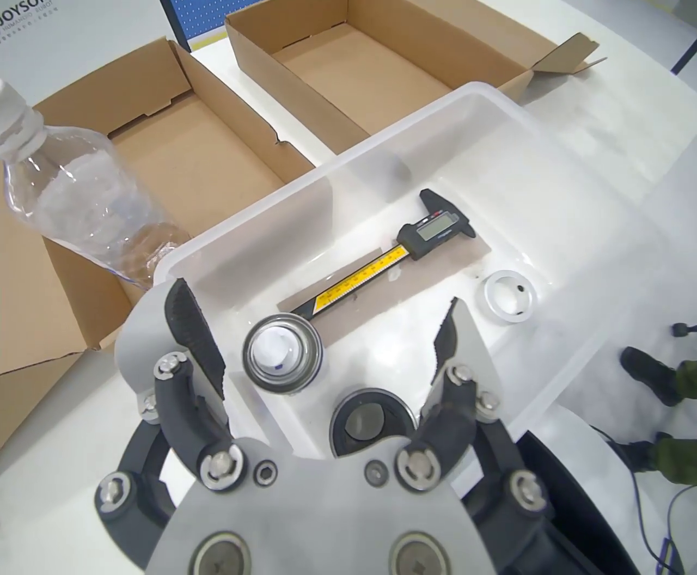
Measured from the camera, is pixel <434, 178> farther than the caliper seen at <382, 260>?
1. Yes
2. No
1
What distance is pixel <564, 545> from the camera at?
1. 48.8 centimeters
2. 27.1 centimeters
1
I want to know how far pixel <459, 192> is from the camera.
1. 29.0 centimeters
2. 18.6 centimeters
1
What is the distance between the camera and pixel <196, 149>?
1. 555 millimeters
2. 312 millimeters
2
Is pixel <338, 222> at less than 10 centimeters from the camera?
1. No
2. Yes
1
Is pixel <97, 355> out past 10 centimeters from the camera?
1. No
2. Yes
2
